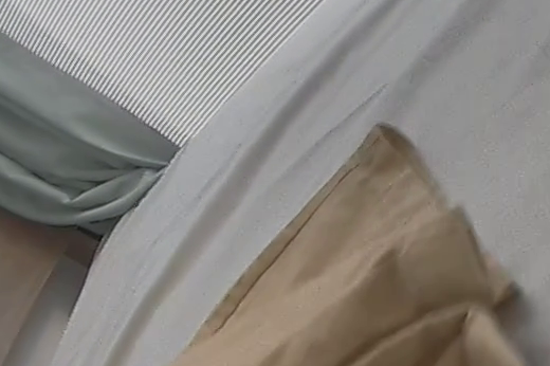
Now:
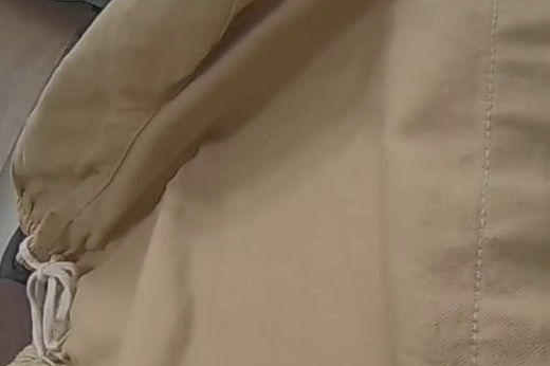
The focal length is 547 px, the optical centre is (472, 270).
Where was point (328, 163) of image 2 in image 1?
out of view
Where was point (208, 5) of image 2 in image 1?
out of view
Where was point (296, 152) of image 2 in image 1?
out of view
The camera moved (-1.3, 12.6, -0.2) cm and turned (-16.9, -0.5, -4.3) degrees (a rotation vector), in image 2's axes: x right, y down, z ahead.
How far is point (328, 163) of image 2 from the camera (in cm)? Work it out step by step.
Same point in image 1: out of view, so can't triangulate
Depth ≈ 19.6 cm
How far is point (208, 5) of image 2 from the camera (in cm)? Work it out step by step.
Same point in image 1: out of view, so can't triangulate
Depth ≈ 19.5 cm
